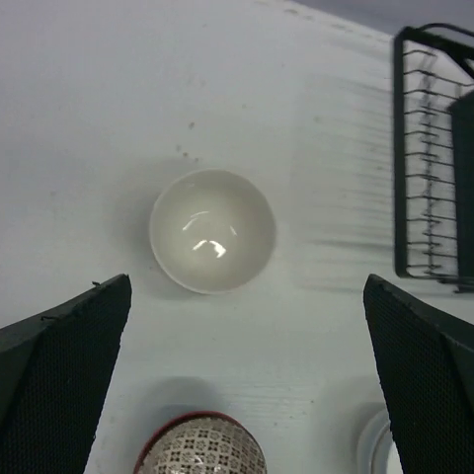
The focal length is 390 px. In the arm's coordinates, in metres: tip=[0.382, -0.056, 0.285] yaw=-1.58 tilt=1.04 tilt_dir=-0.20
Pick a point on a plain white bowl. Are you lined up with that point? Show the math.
Plain white bowl: pixel (212, 221)
Going straight down, the gripper lands at: (170, 304)
Offset right in the picture ≈ 0.042 m
Offset up in the picture ≈ 0.090 m
Picture right, in the arm's axes = (cos(yaw), sin(yaw)) = (cos(-1.58), sin(-1.58)) = (-0.009, -1.000)
Picture up, in the arm's axes = (-sin(yaw), cos(yaw)) = (1.000, -0.009)
Move = offset right · picture right + offset up · picture up = 0.042 · (-0.009, -1.000) + 0.090 · (1.000, -0.009) = (0.090, -0.043) m
Goal = tip + move = (0.382, -0.056) + (0.090, -0.043) = (0.472, -0.099) m
Distance to move = √(0.090² + (-0.043)²) = 0.100 m
Lined up (within 0.02 m)? 0.100 ≥ 0.02, so no
